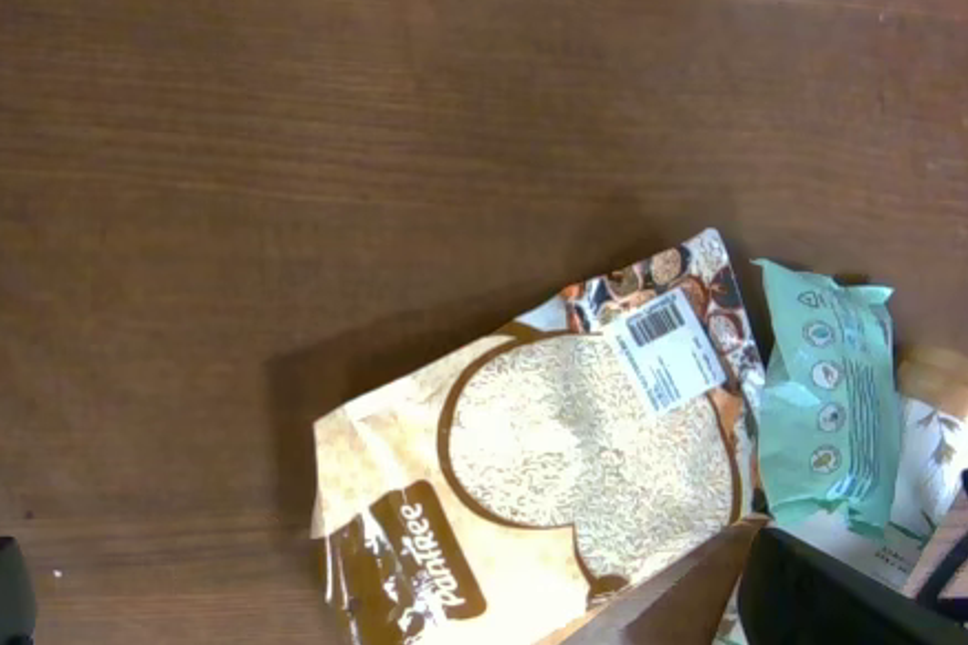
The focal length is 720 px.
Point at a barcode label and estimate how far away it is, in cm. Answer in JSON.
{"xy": [670, 363], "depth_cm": 33.2}
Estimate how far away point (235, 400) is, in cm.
32.0
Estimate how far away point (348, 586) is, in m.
0.31
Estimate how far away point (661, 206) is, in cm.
34.6
